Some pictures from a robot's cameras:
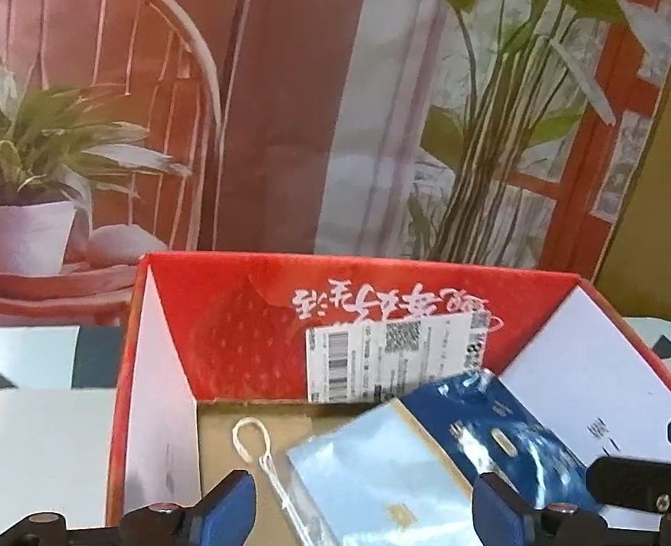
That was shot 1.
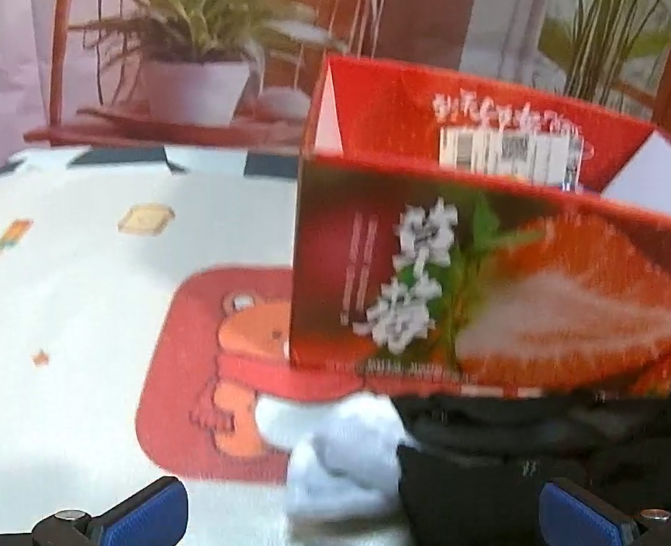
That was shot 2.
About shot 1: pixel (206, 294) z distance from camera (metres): 0.314
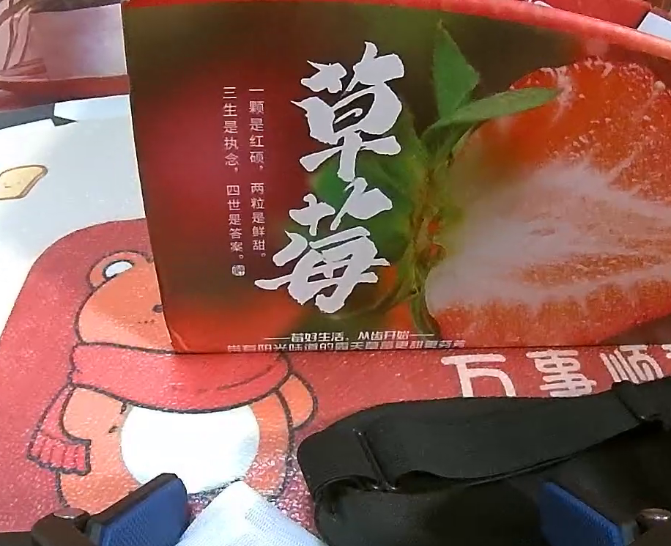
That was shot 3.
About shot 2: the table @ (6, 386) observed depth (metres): 0.263
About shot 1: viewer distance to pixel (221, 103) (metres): 0.485
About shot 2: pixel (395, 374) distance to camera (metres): 0.299
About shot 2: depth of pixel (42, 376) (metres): 0.273
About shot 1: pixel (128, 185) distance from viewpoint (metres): 0.505
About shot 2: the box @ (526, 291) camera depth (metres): 0.263
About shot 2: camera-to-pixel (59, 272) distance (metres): 0.355
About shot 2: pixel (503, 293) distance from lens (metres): 0.265
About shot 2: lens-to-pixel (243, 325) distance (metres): 0.327
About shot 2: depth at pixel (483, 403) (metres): 0.268
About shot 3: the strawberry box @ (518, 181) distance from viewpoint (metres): 0.156
